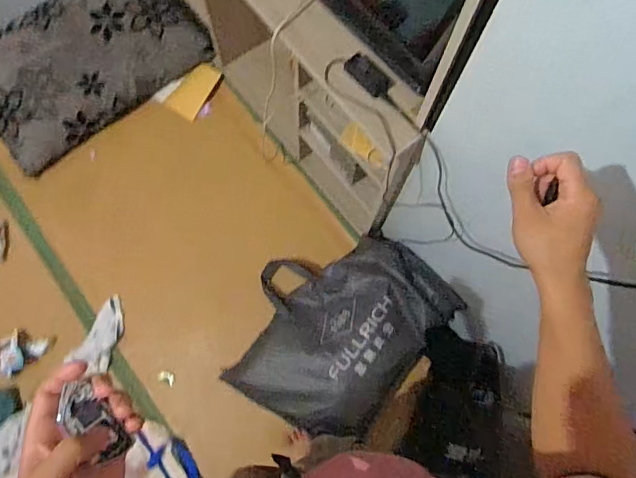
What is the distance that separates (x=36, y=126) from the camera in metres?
1.678

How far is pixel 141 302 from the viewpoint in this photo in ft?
5.266

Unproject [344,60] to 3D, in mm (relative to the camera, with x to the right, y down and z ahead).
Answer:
(57, -380, 1025)

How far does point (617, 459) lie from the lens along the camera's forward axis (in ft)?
1.437

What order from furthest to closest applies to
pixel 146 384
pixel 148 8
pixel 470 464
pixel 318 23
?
1. pixel 148 8
2. pixel 146 384
3. pixel 470 464
4. pixel 318 23

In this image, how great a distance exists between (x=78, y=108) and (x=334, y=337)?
1194mm

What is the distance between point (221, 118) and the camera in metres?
1.829

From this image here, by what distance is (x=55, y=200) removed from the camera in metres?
1.796

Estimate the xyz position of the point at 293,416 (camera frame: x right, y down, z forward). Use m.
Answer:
(-0.077, 0.552, 1.496)

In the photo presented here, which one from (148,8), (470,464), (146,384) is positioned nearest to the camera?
(470,464)

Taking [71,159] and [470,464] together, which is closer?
[470,464]

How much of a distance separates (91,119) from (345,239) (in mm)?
1007

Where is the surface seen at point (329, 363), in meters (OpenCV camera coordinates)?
(0.036, 0.375, 1.448)

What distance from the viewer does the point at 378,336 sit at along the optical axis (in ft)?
4.848

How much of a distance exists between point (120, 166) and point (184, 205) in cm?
27.5

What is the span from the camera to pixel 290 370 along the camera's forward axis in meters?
1.521

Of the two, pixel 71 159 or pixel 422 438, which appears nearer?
pixel 422 438

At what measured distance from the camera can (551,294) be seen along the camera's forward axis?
1.480ft

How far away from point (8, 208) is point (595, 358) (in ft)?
5.825

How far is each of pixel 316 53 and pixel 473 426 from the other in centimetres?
113.0

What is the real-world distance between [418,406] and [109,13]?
1684 millimetres

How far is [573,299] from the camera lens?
0.444 m
